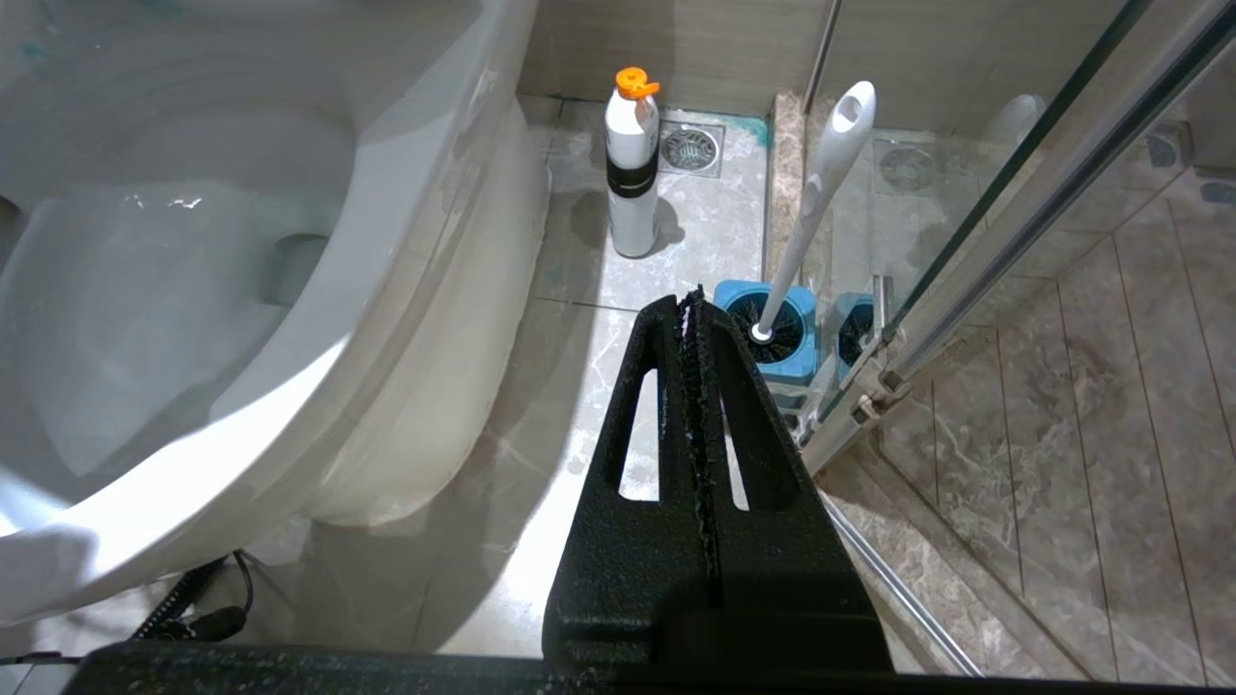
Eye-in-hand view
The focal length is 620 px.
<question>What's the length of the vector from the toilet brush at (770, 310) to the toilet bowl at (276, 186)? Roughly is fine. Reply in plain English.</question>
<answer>Going straight from the toilet brush at (770, 310) to the toilet bowl at (276, 186) covers 46 centimetres.</answer>
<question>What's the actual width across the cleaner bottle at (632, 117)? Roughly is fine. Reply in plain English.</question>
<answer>The real-world width of the cleaner bottle at (632, 117) is close to 6 centimetres.</answer>
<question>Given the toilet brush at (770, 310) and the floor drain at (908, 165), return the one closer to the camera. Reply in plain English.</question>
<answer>When the toilet brush at (770, 310) and the floor drain at (908, 165) are compared by distance to the camera, the closer is the floor drain.</answer>
